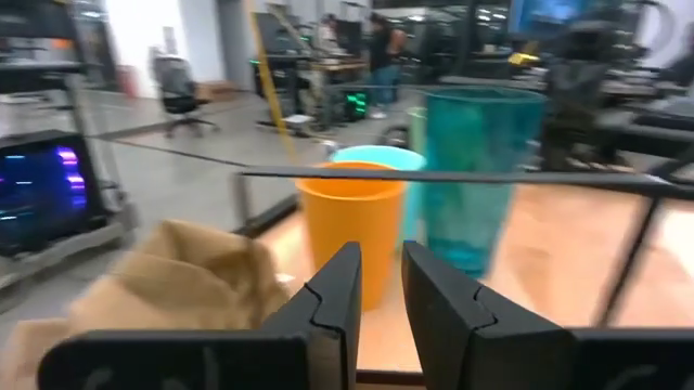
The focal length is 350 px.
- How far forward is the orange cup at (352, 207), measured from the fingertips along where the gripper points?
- approximately 11.6 centimetres
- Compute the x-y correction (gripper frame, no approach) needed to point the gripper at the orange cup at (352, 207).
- 0.8 centimetres to the left; 2.8 centimetres down
